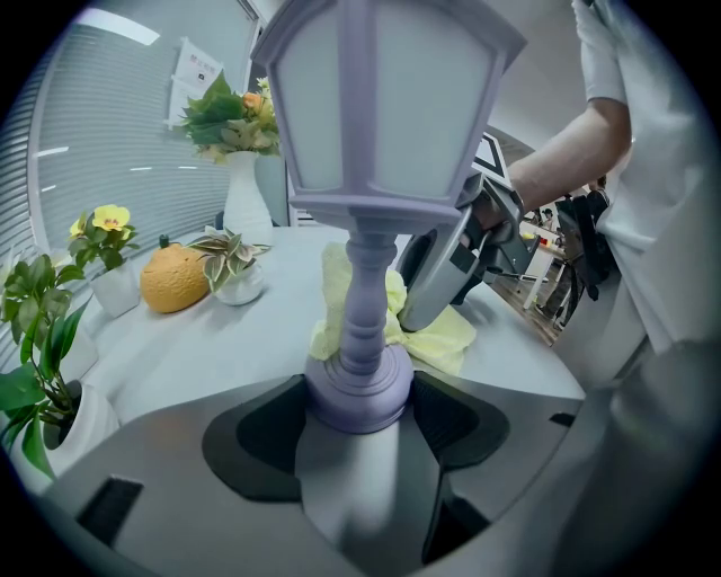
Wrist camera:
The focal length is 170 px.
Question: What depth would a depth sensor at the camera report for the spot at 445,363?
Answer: 12.3 centimeters

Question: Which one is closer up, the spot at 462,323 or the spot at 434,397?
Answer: the spot at 434,397

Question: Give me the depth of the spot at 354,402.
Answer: 7.4 centimeters

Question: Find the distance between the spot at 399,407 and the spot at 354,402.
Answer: 2.6 centimeters

